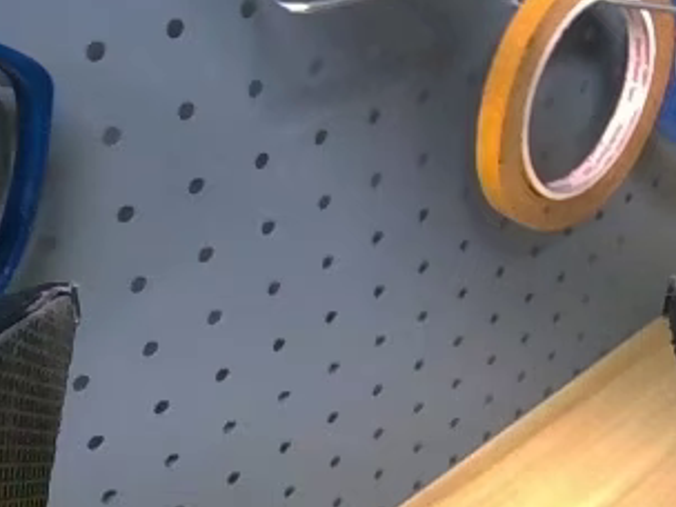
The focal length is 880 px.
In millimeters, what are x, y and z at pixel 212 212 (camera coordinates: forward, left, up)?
(258, 37, 12)

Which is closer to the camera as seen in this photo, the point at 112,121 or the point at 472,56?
the point at 112,121

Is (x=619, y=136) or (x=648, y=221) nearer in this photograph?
(x=619, y=136)

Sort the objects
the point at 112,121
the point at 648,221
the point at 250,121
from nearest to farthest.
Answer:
the point at 112,121
the point at 250,121
the point at 648,221

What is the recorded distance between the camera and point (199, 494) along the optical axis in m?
0.302

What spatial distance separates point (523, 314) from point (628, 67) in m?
0.115

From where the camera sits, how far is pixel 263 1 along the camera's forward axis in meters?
0.240

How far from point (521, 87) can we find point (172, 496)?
184mm

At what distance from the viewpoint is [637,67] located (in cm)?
35.4

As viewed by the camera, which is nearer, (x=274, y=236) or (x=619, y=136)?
(x=274, y=236)

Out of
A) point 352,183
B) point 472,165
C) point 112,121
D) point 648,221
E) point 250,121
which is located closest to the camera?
point 112,121

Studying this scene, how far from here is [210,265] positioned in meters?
0.265

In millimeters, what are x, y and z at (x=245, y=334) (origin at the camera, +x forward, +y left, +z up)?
(286, 30, -26)

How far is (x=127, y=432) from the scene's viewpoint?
270 mm

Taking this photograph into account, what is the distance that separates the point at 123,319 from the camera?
252mm

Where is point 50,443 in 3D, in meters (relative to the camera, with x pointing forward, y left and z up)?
(0.094, 0.031, -0.021)

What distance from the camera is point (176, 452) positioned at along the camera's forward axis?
0.287 metres

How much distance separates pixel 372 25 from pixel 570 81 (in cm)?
10.8

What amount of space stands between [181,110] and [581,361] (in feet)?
0.938

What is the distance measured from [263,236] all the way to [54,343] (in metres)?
0.179

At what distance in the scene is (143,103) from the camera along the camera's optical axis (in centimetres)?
22.9

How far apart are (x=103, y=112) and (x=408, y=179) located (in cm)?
12.1

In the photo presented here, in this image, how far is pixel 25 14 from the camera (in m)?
0.200
